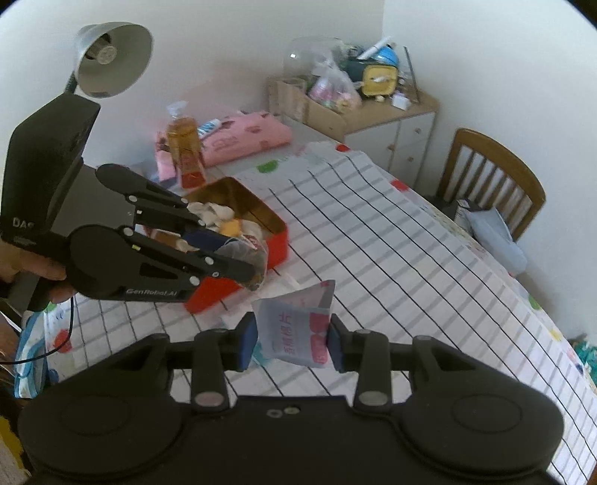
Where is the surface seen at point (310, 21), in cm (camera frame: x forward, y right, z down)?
(71.7, 6.6, -81.4)

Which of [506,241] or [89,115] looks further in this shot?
[506,241]

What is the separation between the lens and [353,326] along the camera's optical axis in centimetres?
36.7

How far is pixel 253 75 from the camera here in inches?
30.15

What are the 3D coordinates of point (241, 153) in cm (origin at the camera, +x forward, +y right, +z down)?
(63.0, -12.1, -24.2)

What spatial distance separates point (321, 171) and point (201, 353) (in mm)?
536

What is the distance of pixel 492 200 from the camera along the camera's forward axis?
2.835ft

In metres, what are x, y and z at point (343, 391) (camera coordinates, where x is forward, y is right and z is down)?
(0.307, 0.063, 0.167)

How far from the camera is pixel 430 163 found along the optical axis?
1.117 meters

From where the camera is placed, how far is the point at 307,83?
0.726 meters

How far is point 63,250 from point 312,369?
29.7cm

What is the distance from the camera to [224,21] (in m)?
0.575

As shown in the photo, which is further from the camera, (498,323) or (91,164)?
(91,164)

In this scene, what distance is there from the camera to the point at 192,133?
18.83 inches

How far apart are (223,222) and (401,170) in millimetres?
896

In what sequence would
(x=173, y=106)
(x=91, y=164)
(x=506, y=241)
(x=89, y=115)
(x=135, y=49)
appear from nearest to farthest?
1. (x=89, y=115)
2. (x=135, y=49)
3. (x=173, y=106)
4. (x=91, y=164)
5. (x=506, y=241)

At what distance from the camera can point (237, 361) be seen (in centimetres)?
9.2

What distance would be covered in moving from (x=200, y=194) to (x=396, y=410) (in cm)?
47.5

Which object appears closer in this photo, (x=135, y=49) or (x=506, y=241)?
(x=135, y=49)

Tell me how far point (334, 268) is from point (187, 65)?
696mm

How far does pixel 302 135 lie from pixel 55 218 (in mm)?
681

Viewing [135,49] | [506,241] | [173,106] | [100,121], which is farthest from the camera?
[506,241]

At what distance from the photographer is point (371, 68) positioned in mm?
784
